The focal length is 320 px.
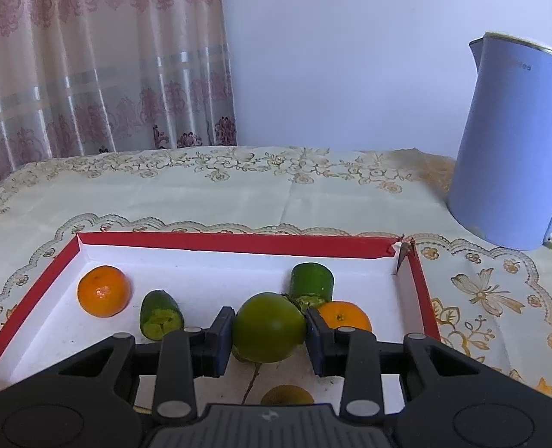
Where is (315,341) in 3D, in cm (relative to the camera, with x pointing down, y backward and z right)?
(3.9, -10.2, 1.3)

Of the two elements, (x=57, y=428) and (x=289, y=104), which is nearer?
(x=57, y=428)

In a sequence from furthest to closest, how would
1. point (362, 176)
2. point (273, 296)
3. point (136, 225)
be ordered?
point (362, 176) > point (136, 225) > point (273, 296)

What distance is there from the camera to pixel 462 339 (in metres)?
0.207

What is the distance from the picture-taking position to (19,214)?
0.407 meters

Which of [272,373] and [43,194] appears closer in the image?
[272,373]

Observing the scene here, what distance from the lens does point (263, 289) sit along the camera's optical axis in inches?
10.24

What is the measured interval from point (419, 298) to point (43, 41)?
1.030 m

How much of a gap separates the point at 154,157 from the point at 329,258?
1.321 feet

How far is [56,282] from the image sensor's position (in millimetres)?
250

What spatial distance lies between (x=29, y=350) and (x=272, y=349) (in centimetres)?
23.1

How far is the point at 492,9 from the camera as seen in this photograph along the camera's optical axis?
0.582 m

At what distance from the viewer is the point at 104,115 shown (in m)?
0.838

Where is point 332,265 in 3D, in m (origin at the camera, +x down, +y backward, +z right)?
(0.035, -0.268, 0.048)

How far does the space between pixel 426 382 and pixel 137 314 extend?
23.4 centimetres

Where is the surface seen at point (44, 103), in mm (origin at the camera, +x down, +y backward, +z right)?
(-347, -687, -643)

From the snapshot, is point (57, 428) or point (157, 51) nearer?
point (57, 428)

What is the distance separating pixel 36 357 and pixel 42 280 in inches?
2.78

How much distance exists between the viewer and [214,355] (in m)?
0.089

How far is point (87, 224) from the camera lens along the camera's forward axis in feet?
1.206

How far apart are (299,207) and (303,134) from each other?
824 mm

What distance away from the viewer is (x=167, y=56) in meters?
0.988

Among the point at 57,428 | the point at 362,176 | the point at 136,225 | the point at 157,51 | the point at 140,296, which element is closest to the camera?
the point at 57,428
